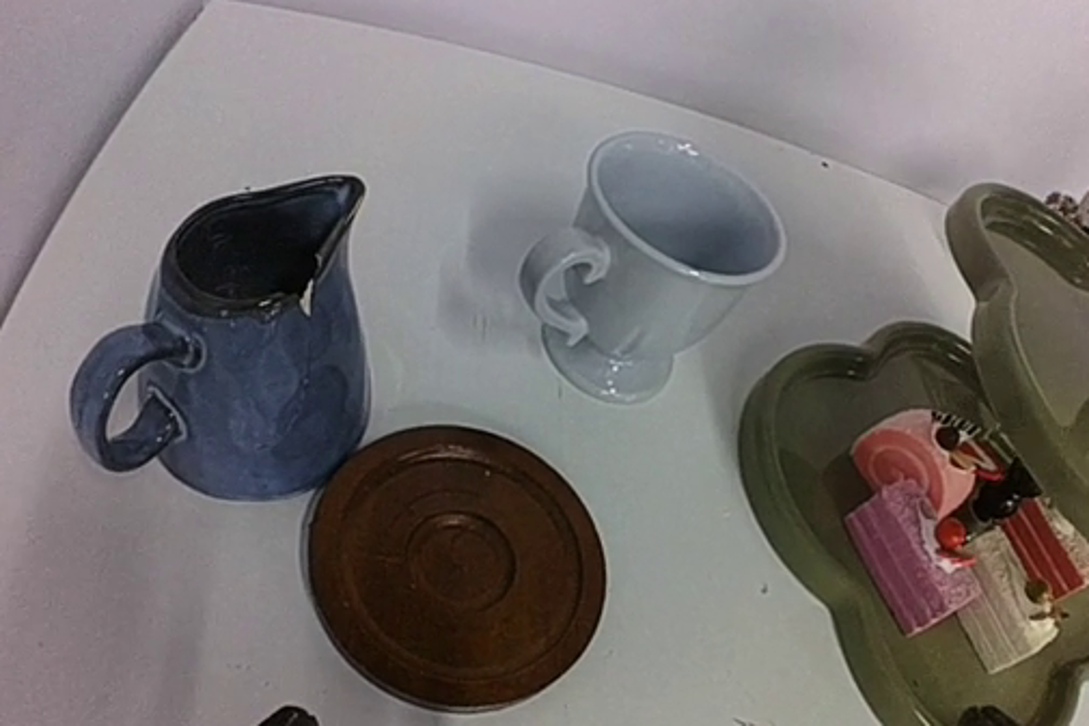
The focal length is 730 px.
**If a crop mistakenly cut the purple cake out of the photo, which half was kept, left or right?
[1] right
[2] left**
2

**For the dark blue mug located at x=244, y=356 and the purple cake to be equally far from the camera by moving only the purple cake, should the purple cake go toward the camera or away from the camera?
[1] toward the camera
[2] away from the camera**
1

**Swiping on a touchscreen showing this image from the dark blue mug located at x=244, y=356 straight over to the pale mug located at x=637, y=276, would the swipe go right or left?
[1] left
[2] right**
2

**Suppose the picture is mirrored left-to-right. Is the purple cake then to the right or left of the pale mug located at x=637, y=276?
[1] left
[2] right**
1

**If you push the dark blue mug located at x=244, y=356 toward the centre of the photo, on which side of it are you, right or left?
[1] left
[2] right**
1

